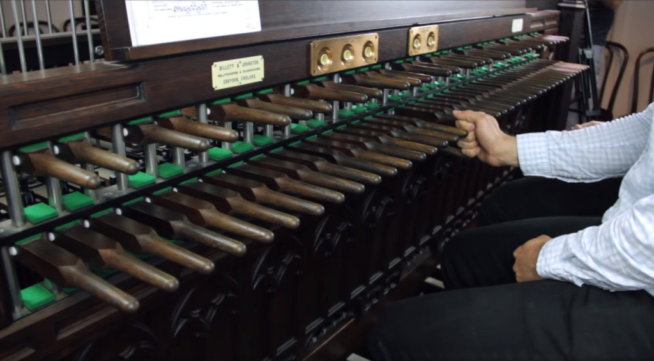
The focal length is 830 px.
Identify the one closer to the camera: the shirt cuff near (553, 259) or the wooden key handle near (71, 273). The wooden key handle
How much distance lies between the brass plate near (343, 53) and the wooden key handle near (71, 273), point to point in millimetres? 624 mm
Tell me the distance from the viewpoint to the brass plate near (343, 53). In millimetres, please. 1382 mm
